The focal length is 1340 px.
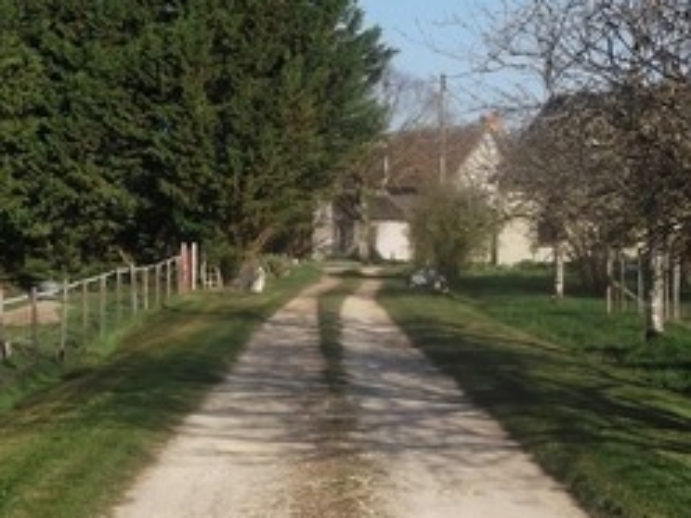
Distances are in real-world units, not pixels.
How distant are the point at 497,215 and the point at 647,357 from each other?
706 inches

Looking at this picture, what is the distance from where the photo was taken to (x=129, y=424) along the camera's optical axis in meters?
12.5

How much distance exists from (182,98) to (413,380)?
2188cm

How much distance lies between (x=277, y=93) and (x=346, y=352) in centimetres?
1850

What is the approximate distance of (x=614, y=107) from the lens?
951 centimetres

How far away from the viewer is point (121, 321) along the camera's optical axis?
25505mm

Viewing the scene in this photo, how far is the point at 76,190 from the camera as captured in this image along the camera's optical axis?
121ft

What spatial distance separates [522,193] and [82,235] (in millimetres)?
14605

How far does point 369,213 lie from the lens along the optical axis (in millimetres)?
71627

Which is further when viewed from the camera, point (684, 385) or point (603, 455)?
point (684, 385)

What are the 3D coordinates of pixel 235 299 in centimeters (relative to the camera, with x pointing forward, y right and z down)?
(3341, -276, 101)

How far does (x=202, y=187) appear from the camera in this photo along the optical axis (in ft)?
121

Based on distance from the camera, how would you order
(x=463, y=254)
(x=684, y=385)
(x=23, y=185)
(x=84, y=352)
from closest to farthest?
(x=684, y=385) < (x=84, y=352) < (x=23, y=185) < (x=463, y=254)

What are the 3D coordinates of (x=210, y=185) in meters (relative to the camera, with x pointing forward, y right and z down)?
(36.74, -3.73, -2.03)

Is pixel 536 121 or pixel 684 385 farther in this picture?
pixel 536 121

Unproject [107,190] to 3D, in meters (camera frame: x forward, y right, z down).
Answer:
(36.80, -6.59, -1.89)

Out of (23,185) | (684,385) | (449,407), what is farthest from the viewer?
(23,185)

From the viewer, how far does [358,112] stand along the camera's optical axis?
44.4 meters

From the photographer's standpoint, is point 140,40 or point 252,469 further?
point 140,40

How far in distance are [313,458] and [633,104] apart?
4.04 meters

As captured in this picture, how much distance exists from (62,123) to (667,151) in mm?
29887

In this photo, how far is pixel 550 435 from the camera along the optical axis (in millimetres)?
11692

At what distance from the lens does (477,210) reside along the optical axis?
4266cm
